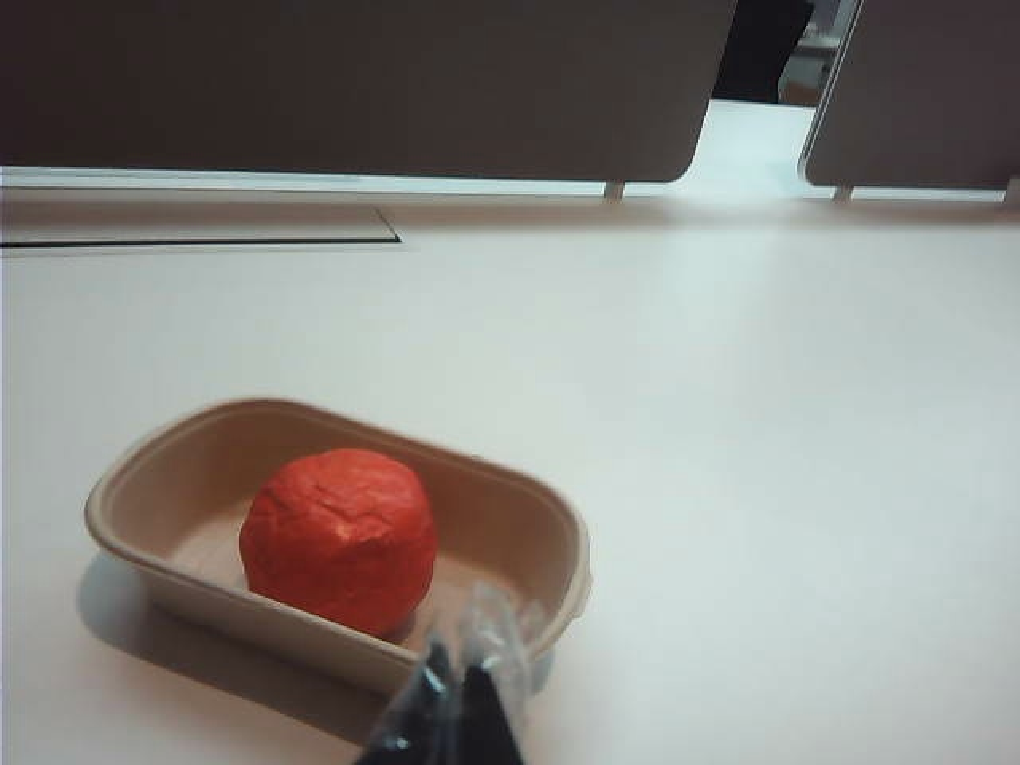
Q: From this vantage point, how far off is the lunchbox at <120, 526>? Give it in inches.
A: About 10.9 in from the camera.
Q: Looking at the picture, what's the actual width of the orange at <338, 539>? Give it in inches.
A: I'd estimate 2.8 in.
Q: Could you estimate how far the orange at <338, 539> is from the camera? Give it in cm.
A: 25.1 cm, roughly.
